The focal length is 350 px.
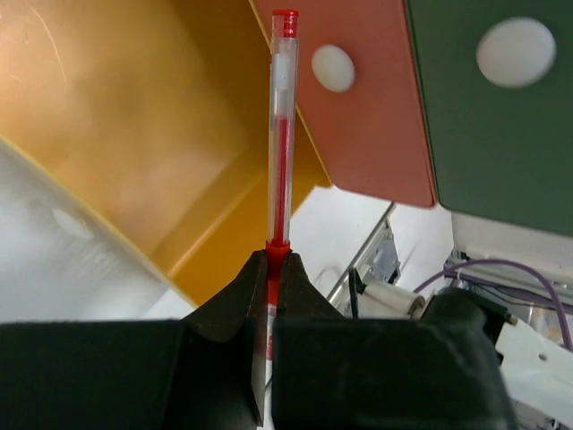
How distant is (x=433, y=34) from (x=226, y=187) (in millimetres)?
180

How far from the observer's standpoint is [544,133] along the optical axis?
0.130 metres

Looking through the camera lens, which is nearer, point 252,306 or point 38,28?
point 252,306

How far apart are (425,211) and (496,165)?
1.489 ft

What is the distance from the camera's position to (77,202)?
14.7 centimetres

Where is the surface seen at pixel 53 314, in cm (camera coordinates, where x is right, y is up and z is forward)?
(-13.6, -5.7, 19.9)

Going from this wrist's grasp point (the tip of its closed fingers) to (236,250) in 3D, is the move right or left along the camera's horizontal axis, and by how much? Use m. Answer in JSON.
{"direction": "left", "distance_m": 0.031}

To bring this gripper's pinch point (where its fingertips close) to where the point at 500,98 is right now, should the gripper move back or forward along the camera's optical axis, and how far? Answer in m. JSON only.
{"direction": "back", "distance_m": 0.020}

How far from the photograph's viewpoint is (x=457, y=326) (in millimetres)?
33

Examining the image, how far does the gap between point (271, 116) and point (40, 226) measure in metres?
0.147

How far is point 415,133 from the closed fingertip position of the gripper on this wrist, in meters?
0.089

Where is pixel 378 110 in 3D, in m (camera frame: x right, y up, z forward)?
(0.043, 0.050, 0.169)

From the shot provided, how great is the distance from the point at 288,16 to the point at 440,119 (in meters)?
0.082

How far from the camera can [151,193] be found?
0.226 m

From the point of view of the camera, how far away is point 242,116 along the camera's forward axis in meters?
0.264

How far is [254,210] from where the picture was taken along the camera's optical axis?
269 millimetres

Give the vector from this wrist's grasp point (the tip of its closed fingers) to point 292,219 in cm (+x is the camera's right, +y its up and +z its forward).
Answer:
(0.9, 1.5, 19.1)

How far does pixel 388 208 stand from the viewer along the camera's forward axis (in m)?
0.486

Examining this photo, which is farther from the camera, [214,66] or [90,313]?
[214,66]

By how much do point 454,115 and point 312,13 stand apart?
7.5 cm

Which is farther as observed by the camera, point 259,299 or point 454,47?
point 454,47

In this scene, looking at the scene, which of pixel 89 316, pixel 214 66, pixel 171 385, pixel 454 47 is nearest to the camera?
pixel 171 385

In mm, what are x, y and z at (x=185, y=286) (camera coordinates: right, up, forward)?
(-72, -49, 241)

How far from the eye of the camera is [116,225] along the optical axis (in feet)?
0.700

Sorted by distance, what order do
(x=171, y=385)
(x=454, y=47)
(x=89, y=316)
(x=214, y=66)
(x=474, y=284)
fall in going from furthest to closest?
1. (x=474, y=284)
2. (x=214, y=66)
3. (x=89, y=316)
4. (x=454, y=47)
5. (x=171, y=385)

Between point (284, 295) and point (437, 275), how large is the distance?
626mm

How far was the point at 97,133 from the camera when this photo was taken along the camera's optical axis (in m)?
0.195
